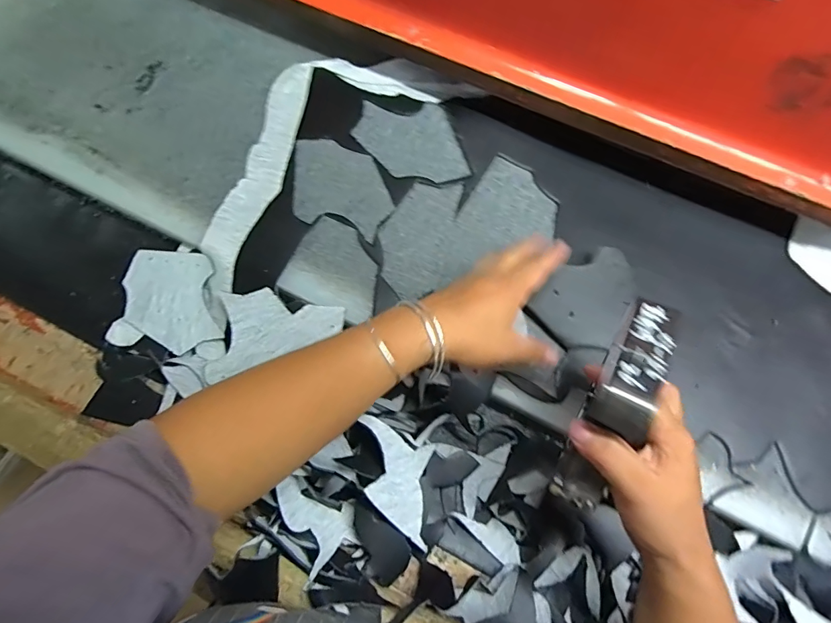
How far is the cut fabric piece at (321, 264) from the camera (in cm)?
45.7
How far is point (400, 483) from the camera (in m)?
0.375
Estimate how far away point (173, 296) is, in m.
0.457
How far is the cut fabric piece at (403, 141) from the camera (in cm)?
49.4
